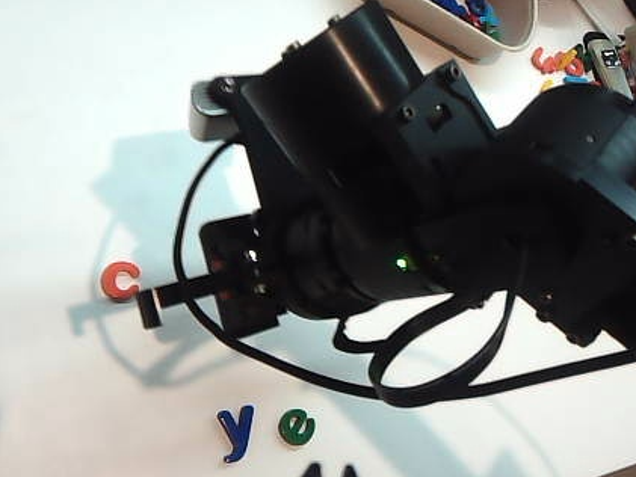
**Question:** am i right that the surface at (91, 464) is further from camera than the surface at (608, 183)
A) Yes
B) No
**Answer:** A

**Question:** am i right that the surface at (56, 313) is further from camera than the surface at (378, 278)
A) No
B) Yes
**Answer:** B

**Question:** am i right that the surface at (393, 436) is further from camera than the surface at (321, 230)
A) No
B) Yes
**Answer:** B

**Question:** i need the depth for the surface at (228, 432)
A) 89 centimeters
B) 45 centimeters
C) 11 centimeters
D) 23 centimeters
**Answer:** B

